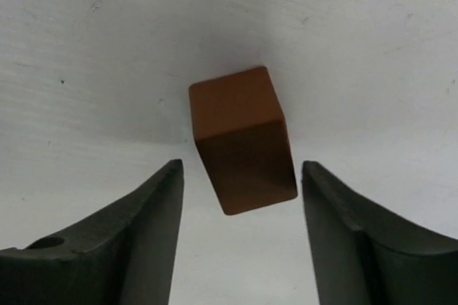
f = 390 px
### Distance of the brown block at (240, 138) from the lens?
12.1 cm

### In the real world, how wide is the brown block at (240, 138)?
2.8 cm

